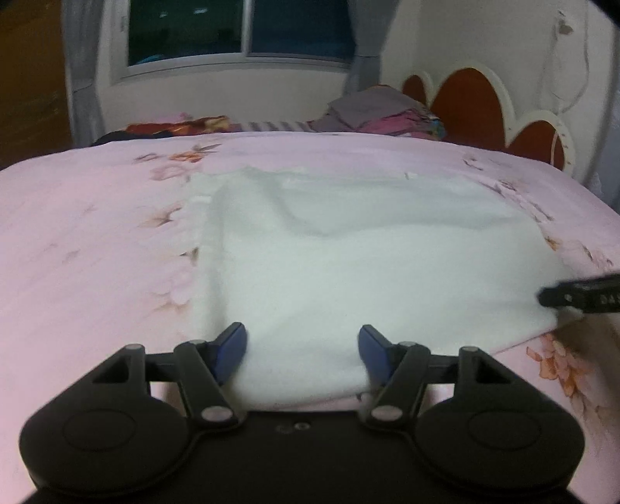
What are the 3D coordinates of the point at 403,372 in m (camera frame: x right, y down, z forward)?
(0.031, 0.034, 0.083)

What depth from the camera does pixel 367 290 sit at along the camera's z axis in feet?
0.60

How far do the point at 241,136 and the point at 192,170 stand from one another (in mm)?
183

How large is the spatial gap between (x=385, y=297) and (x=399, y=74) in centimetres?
214.1

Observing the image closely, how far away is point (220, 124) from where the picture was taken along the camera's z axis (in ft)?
3.77

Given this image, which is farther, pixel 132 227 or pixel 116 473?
pixel 132 227

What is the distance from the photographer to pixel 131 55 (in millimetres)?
1229

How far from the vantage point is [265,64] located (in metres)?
1.53

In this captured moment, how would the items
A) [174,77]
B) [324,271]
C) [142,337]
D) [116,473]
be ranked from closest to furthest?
1. [116,473]
2. [142,337]
3. [324,271]
4. [174,77]

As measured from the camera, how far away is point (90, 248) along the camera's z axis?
203 millimetres

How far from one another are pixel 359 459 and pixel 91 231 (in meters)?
0.28

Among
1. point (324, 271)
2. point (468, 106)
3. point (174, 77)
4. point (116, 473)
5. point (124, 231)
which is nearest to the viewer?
point (116, 473)

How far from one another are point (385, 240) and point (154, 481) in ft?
0.70

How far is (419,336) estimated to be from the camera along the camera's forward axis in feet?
0.53

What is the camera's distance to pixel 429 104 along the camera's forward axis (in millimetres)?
1507

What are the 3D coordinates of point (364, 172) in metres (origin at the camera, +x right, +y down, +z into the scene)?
(0.080, -0.124, 0.372)

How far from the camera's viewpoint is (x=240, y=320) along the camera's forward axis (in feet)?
0.52

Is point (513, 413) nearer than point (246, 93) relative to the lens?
Yes

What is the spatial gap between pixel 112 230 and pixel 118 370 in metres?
0.20

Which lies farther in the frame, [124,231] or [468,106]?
[468,106]

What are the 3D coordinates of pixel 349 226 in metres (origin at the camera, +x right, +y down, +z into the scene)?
(0.036, -0.030, 0.228)

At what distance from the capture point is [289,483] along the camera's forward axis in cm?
4.2

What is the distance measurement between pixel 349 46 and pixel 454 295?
6.784ft
